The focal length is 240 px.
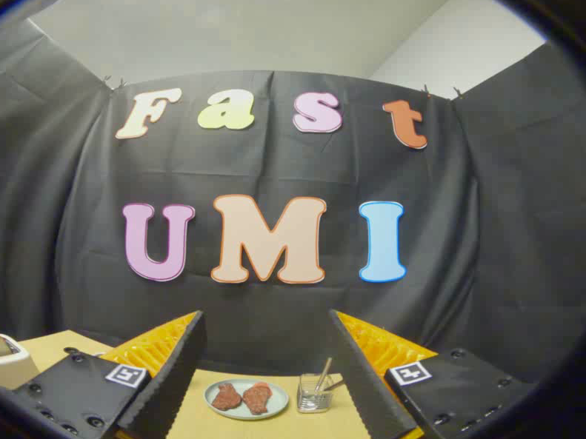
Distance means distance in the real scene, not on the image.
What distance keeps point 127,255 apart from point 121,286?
13.3 centimetres

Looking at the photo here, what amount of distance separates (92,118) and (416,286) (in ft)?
4.921

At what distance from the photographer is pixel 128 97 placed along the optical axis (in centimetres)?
76.6

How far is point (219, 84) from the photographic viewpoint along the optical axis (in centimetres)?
79.2

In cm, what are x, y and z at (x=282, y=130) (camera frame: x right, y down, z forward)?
(-3.0, -33.9, 75.8)

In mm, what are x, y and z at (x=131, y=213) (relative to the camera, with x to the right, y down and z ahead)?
(-530, -24, 674)

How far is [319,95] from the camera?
796 millimetres

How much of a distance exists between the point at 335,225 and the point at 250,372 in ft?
1.995

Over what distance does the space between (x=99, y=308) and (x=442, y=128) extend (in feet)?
5.081

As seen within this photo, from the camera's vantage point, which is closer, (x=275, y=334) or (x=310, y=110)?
(x=275, y=334)

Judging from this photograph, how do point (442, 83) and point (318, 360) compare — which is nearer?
point (318, 360)

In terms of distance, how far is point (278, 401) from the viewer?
1.370ft

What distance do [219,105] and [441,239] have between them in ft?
3.108

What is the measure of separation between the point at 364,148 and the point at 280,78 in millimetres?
456

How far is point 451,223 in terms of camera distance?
0.722 m

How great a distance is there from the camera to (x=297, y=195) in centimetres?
71.6

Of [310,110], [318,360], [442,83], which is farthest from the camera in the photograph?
[442,83]

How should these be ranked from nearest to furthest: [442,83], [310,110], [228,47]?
[310,110]
[442,83]
[228,47]

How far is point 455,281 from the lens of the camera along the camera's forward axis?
69.1 centimetres

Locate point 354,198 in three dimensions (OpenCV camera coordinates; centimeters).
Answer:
(19.1, -7.6, 73.2)

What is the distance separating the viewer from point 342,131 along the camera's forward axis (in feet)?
2.526

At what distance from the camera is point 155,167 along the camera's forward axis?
711mm
